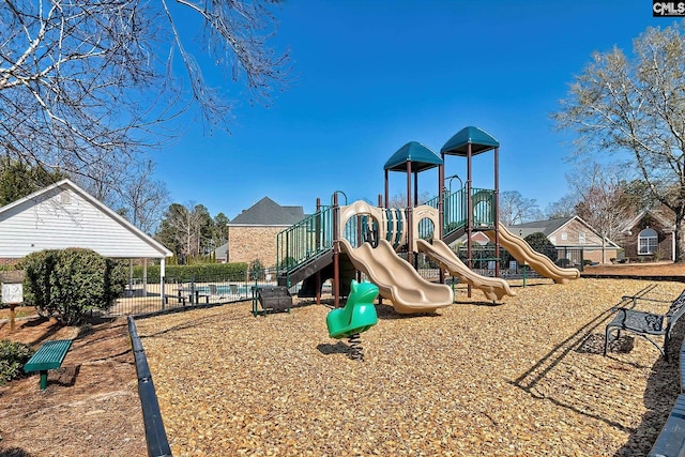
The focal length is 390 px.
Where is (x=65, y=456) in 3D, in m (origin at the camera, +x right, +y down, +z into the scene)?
(-2.32, 1.91, 3.30)

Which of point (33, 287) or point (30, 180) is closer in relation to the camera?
point (30, 180)

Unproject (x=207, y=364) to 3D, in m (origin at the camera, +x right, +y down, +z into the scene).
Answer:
(-1.92, 1.93, 5.59)

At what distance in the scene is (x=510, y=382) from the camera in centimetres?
457

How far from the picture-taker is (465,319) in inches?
311

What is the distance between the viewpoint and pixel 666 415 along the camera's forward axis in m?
3.59

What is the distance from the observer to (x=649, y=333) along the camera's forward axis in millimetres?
4785

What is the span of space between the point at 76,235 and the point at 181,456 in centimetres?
1466

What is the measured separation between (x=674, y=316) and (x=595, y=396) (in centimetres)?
184

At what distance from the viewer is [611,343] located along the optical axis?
18.6ft

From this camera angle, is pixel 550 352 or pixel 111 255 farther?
pixel 111 255

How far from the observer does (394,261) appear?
31.2 feet

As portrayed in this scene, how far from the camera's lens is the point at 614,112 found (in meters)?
20.9

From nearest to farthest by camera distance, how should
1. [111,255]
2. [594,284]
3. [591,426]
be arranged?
1. [591,426]
2. [594,284]
3. [111,255]

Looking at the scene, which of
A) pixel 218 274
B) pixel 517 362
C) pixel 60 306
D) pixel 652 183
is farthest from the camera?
pixel 218 274

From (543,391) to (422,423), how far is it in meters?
1.61

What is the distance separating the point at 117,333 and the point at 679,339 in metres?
10.7

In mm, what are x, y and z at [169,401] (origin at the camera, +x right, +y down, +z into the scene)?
(-1859, 1865, 4234)

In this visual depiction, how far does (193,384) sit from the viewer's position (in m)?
4.78

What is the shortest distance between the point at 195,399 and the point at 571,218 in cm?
4477

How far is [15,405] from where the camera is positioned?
461 centimetres

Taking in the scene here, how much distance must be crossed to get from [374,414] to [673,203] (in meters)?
25.1
